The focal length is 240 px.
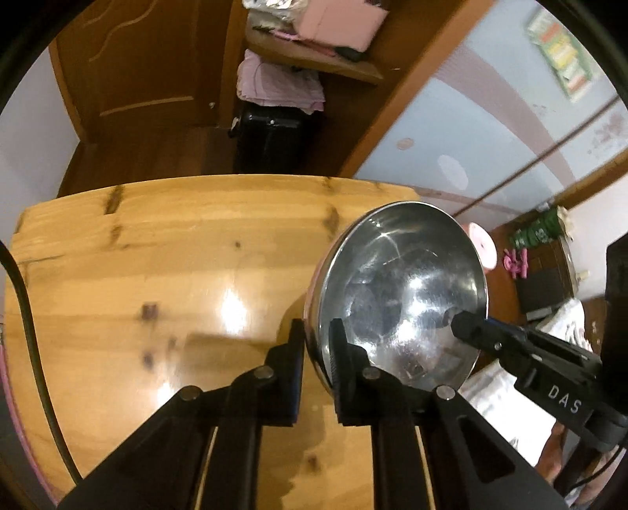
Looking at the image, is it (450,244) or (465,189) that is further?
(465,189)

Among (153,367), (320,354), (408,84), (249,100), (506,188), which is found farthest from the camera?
(506,188)

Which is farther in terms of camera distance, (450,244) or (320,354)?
(450,244)

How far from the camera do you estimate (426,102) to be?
16.44 inches

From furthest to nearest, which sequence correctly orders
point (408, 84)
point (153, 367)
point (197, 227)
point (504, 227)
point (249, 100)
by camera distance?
point (504, 227)
point (249, 100)
point (408, 84)
point (197, 227)
point (153, 367)

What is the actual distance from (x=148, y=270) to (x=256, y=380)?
20.7 cm

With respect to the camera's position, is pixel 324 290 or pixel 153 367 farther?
pixel 153 367

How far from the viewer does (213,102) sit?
90.8cm

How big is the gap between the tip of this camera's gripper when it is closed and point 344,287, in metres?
0.030

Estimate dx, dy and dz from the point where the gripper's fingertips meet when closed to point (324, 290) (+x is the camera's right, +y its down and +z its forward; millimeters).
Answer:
(6, -23, -15)

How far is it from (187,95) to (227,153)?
1.252 ft

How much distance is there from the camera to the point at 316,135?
764 mm

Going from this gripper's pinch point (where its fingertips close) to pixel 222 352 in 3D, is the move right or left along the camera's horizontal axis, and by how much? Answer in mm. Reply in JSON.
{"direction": "left", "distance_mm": 86}

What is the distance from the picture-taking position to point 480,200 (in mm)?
981

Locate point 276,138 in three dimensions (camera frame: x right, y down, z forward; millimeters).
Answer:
(-123, -435, 735)

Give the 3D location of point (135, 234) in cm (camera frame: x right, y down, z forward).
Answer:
(-19.6, -3.6, 21.4)

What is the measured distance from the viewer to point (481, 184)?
0.824 metres

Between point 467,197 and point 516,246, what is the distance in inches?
48.99

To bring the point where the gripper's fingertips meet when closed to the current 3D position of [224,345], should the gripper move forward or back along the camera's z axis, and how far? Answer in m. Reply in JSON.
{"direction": "forward", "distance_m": 0.084}

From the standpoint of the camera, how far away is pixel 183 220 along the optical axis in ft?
0.775

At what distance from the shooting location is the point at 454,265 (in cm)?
14.4

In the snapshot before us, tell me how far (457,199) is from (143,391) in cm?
123.8

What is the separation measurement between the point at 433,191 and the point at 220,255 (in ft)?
2.969

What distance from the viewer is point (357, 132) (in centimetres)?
53.4

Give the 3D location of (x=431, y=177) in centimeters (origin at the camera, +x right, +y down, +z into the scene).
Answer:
(43.1, -32.2, 75.6)

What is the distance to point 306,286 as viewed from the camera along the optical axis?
0.845 ft

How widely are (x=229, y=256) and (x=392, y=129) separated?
0.514 meters
